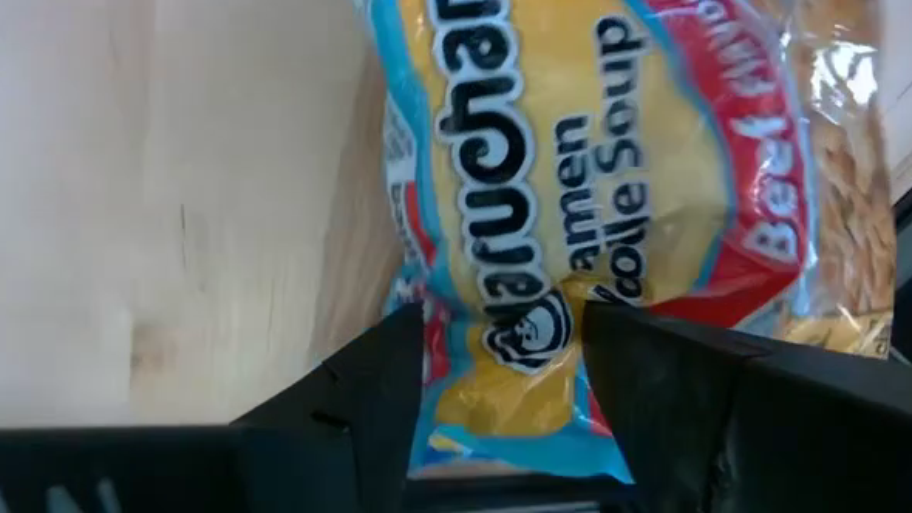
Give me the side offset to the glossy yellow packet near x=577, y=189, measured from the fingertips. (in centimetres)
1.3 cm to the right
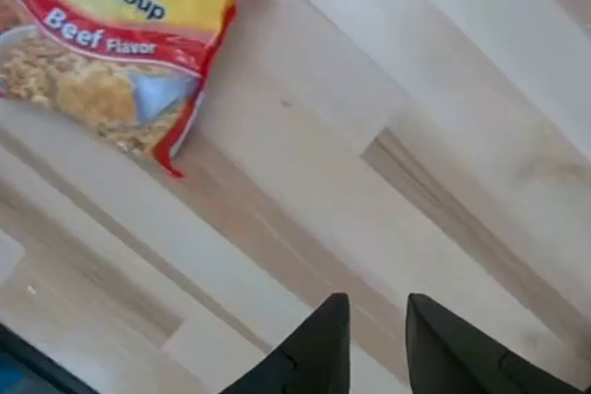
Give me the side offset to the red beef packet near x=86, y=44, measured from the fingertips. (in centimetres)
13.2 cm to the left
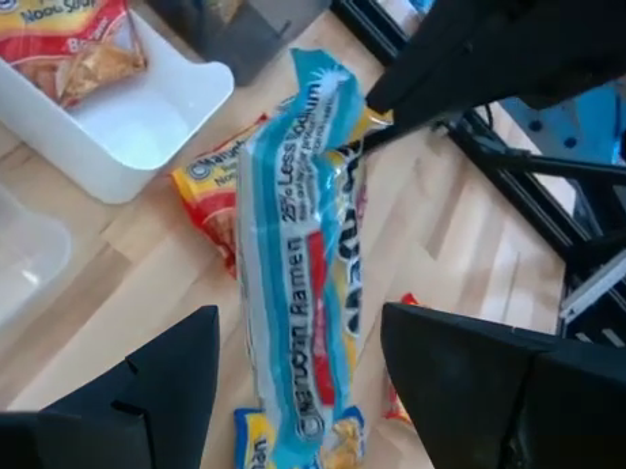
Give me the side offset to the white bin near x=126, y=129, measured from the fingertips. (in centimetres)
12.9 cm to the left
